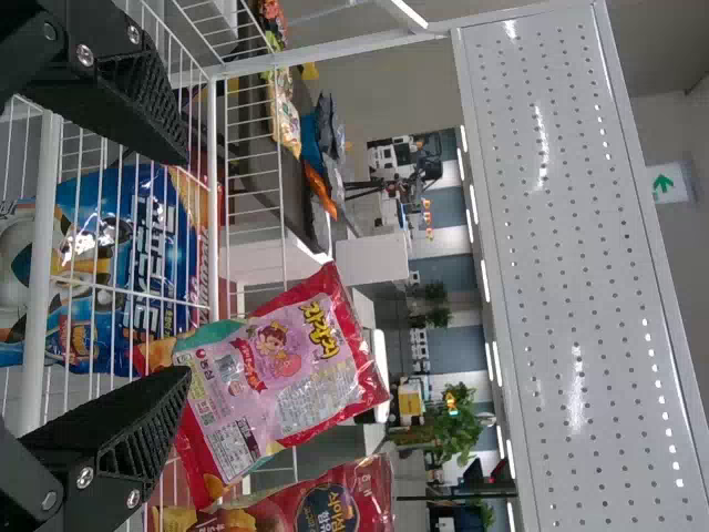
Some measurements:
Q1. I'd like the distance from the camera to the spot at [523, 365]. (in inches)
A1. 19 in

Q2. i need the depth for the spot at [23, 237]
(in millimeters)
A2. 490 mm

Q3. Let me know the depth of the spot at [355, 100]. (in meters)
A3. 2.15 m

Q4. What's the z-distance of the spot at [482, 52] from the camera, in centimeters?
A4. 56 cm

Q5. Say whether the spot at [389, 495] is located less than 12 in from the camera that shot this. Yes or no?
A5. no

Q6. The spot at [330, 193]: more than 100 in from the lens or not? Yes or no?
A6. no

